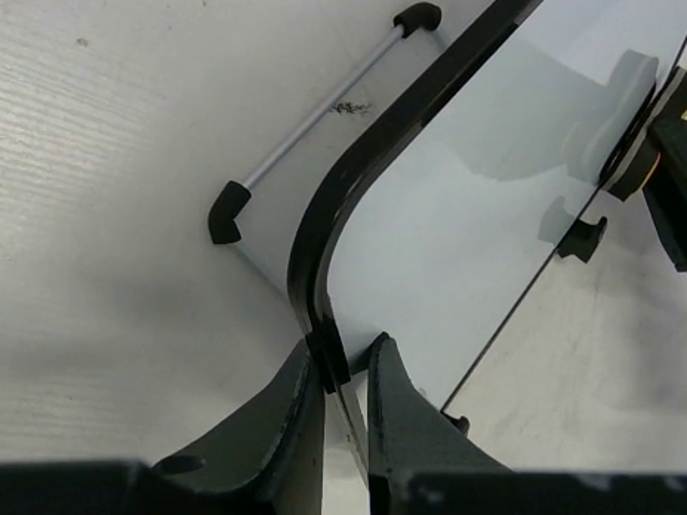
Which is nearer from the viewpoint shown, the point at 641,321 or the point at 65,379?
the point at 65,379

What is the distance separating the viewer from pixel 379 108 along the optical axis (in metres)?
0.278

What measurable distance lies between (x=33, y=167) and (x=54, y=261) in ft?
0.106

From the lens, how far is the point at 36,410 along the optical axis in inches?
8.13

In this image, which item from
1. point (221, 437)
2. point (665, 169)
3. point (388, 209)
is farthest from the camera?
point (665, 169)

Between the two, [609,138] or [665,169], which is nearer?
[609,138]

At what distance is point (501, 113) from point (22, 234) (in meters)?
0.161

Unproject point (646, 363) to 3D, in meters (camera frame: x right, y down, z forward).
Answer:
(0.228, 0.079, 0.423)

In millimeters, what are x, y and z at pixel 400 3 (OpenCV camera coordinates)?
(27, -120, 279)

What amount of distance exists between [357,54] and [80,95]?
0.120m

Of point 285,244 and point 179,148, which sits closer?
point 179,148

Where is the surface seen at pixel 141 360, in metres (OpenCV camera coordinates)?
(-0.077, 0.040, 0.225)

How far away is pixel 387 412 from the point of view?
9.3 centimetres

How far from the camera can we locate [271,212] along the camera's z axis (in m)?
0.250

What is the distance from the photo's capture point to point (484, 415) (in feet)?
1.085

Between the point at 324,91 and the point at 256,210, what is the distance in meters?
0.062

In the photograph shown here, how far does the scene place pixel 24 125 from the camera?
0.657ft

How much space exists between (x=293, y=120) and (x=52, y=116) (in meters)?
0.093

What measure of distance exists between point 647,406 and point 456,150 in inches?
15.08

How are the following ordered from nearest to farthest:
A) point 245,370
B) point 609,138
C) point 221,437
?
1. point 221,437
2. point 245,370
3. point 609,138

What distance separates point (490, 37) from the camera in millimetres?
126

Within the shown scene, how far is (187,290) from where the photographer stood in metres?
0.233

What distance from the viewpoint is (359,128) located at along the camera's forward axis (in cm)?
27.3
